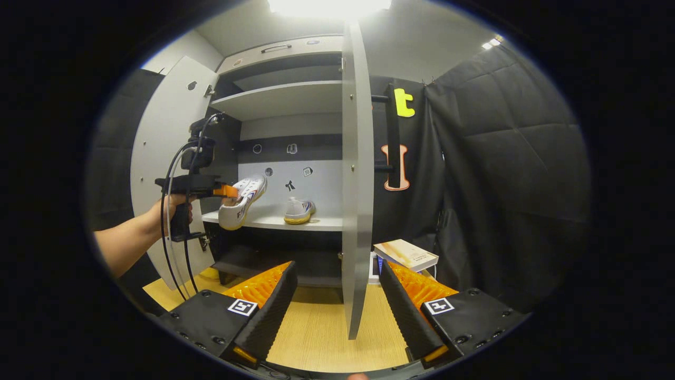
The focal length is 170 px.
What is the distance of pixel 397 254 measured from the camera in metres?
0.656

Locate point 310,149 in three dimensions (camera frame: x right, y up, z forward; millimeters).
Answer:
(-115, 207, 661)

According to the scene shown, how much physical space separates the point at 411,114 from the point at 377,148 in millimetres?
392

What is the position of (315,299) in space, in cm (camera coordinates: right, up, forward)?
(-8.0, -39.9, 45.6)

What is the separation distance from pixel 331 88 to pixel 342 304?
30.27 inches

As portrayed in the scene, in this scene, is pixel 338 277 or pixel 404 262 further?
pixel 404 262

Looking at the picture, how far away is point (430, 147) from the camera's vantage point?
36.69 inches

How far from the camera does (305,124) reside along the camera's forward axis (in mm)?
647

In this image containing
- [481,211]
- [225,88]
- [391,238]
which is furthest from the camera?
[391,238]

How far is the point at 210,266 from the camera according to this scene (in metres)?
0.399

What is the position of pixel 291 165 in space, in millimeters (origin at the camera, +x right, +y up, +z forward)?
(-194, 130, 670)

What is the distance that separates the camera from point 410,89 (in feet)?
3.026

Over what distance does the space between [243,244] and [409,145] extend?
1.092 m

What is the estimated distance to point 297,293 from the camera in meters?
0.480

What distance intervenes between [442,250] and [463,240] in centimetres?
18.8

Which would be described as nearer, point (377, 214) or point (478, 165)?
point (478, 165)

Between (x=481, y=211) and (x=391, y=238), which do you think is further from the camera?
(x=391, y=238)

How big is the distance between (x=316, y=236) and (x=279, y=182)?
0.972 ft

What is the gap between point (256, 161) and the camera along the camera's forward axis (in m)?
0.664

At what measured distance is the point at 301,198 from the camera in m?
0.686

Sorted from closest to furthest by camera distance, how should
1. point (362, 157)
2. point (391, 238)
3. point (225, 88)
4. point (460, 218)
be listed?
1. point (362, 157)
2. point (225, 88)
3. point (460, 218)
4. point (391, 238)

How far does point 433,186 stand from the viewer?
931 millimetres

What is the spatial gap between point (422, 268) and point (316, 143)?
0.710 metres
